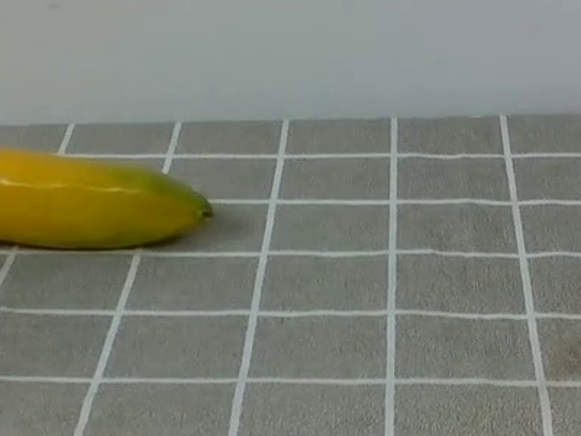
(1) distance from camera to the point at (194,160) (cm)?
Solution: 56.4 centimeters
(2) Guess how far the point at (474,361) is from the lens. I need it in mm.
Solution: 425 millimeters
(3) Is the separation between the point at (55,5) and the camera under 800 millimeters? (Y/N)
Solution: Y
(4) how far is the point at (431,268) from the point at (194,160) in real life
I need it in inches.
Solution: 5.3 inches
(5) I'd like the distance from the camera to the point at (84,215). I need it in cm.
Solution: 48.7 centimeters
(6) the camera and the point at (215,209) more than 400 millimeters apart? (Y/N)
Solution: Y
